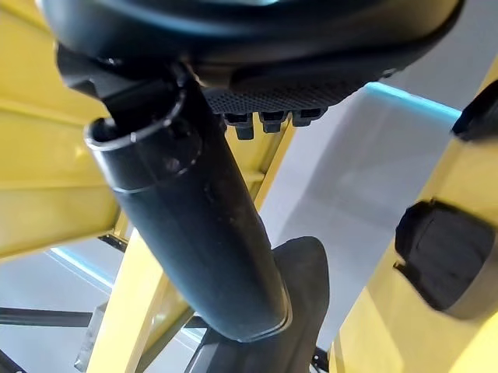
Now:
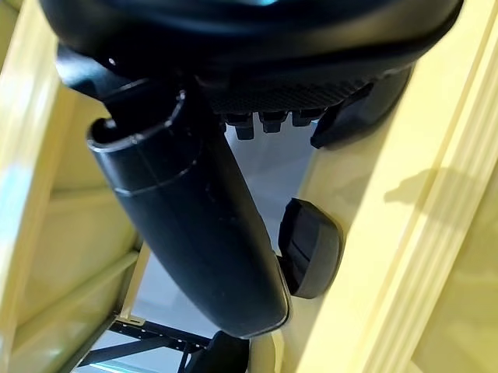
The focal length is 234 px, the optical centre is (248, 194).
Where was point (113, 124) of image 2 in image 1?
on the gripper
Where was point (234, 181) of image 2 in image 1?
on the gripper
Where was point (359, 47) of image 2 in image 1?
on the gripper
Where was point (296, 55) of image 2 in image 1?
on the gripper
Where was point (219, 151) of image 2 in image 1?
on the gripper
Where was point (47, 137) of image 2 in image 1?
hidden
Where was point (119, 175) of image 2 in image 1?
on the gripper
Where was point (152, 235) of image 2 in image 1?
on the gripper
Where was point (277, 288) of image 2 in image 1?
on the gripper
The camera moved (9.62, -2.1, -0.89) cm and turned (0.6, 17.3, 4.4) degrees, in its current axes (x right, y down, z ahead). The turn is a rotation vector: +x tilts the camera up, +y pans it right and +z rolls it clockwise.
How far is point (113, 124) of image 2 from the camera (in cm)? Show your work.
Match in image 1: it moves with the camera, so can't triangulate
Estimated depth ~ 5.3 cm
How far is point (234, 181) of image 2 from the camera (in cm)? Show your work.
Match in image 1: it moves with the camera, so can't triangulate
Estimated depth ~ 6.0 cm
